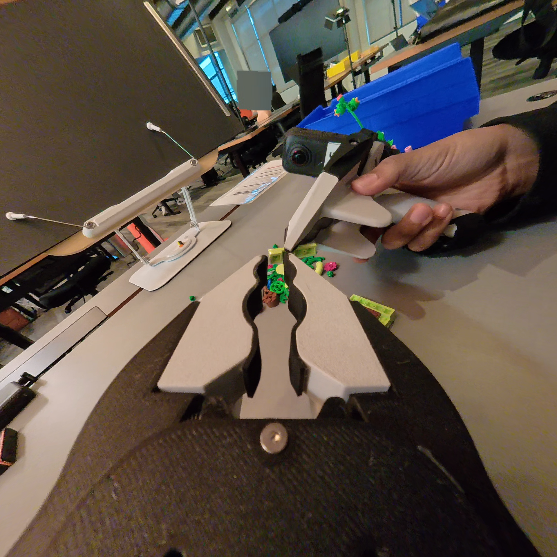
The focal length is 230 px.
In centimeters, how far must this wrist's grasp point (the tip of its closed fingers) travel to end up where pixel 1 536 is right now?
32.4

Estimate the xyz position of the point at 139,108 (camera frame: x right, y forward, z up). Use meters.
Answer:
(-0.230, 0.387, 0.281)

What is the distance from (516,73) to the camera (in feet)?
7.198

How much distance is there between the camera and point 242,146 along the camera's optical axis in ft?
8.097

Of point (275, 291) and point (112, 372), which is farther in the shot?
point (112, 372)

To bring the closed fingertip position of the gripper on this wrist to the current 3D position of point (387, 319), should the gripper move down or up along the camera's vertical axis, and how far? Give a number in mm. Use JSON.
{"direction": "down", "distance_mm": 47}

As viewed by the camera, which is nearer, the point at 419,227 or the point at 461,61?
the point at 419,227

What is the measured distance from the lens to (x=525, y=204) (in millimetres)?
188

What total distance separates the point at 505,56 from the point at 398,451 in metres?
2.117

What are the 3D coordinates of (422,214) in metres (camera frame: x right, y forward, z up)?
(0.108, 0.175, 0.048)

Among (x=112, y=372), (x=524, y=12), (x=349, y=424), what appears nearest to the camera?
(x=349, y=424)

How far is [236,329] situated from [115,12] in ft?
1.960

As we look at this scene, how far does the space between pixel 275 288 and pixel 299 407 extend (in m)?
0.132

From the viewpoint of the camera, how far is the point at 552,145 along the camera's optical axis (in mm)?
171

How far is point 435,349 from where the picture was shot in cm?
16.3

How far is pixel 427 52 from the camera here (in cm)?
120.3

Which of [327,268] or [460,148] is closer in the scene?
[460,148]

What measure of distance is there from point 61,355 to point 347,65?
14.727ft

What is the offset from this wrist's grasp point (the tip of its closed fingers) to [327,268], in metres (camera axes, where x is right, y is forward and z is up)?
(0.056, 0.116, -0.003)

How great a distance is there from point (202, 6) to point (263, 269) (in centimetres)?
736.4

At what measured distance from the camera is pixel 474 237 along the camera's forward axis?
0.192m

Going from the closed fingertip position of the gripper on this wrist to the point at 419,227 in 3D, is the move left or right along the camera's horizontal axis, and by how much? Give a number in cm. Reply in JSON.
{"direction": "right", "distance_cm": 11.0}

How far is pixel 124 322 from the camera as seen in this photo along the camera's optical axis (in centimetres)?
38.4

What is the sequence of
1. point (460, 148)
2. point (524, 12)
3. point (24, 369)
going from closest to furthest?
point (460, 148) < point (24, 369) < point (524, 12)

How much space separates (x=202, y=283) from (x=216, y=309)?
11.75 inches

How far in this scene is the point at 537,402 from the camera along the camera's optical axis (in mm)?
124

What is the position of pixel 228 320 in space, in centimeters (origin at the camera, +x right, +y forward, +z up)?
(-1.8, 8.6, -1.5)
